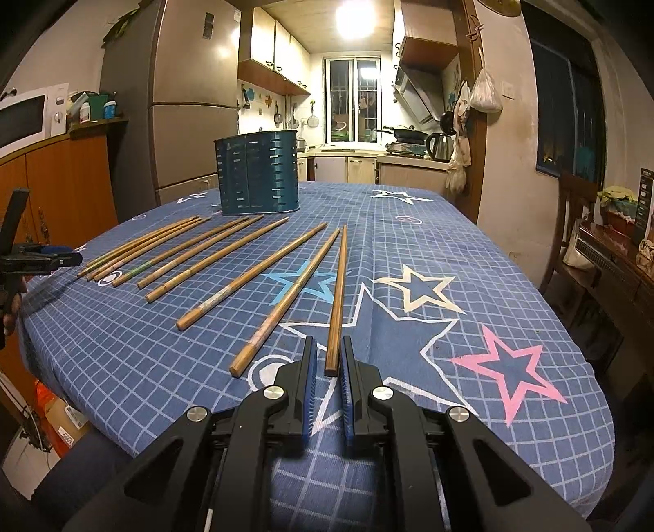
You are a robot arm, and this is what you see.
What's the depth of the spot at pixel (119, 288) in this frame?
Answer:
Around 19.5 cm.
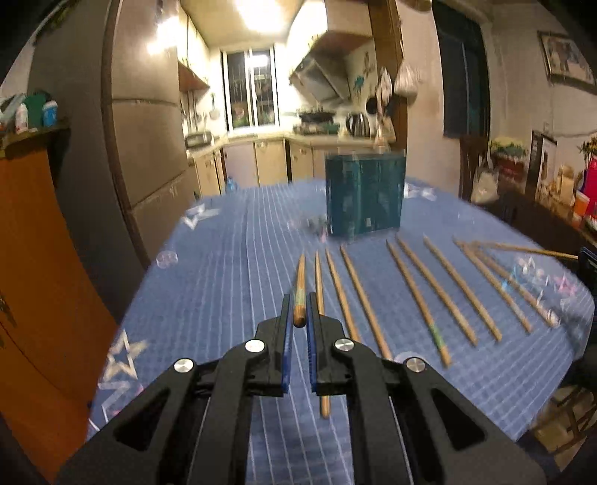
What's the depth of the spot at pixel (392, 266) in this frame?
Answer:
Around 30.9 cm.
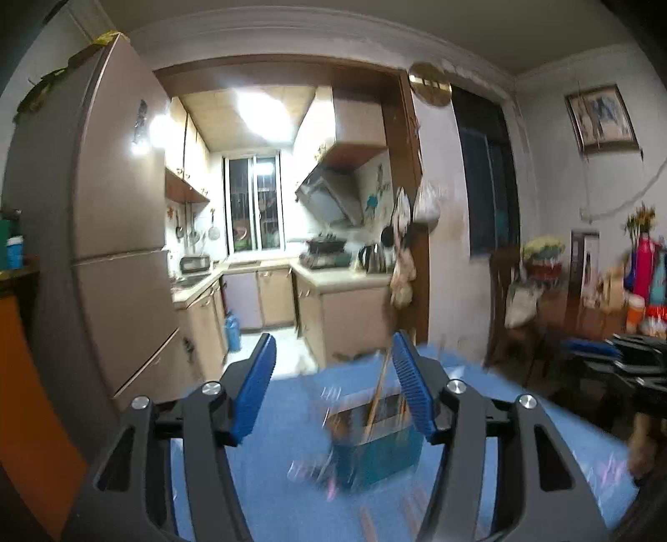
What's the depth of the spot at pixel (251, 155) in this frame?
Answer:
Around 304.4 cm.
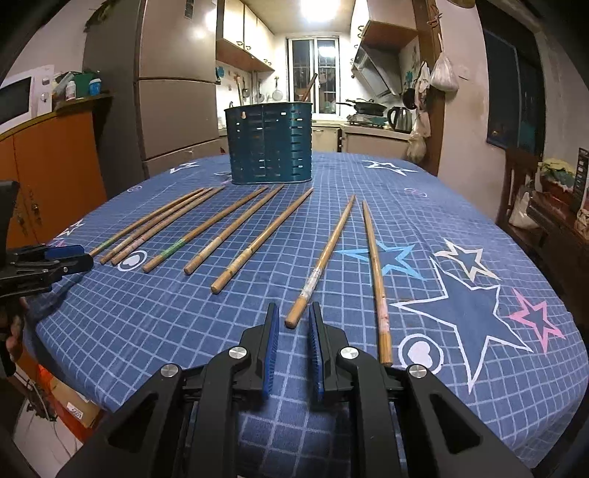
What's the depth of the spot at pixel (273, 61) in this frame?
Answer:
Around 238.8 cm.
